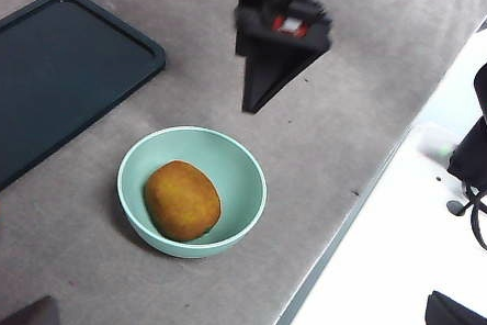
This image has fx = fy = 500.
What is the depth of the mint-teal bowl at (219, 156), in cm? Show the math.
Real span ≈ 12.1 cm
Edge pixels: (142, 237), (237, 142)
Span in the image = √((237 − 142)² + (237 − 142)²) = 134 px
Depth = focal length × real span / span in the image = 500 × 12.1 / 134 = 45.1 cm
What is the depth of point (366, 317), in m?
0.429
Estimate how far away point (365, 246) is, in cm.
47.1
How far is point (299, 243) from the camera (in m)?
0.459
